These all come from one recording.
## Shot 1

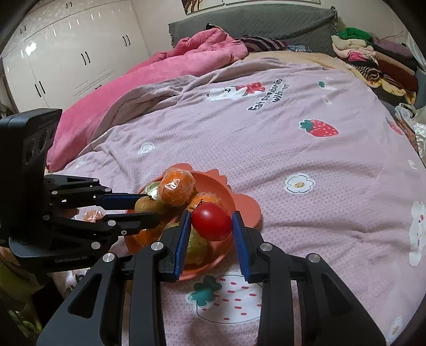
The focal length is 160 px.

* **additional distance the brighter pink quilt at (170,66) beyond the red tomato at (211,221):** 41.4 centimeters
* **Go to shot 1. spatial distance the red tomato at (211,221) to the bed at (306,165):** 14.6 centimeters
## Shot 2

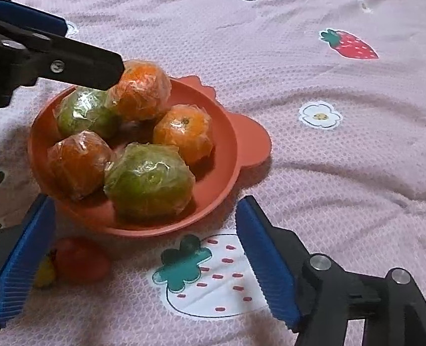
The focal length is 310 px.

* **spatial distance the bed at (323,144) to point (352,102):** 6.1 centimeters
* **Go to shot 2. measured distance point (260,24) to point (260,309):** 28.3 centimeters
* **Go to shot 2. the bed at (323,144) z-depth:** 21.8 centimeters
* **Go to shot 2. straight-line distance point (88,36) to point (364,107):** 27.9 centimeters
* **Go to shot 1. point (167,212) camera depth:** 17.3 centimeters
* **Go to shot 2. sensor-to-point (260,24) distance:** 31.0 centimeters
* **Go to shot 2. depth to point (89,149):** 17.2 centimeters
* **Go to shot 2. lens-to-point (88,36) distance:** 27.3 centimeters
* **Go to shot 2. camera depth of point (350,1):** 38.6 centimeters
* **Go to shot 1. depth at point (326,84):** 36.9 centimeters
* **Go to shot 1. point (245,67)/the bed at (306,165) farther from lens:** Point (245,67)
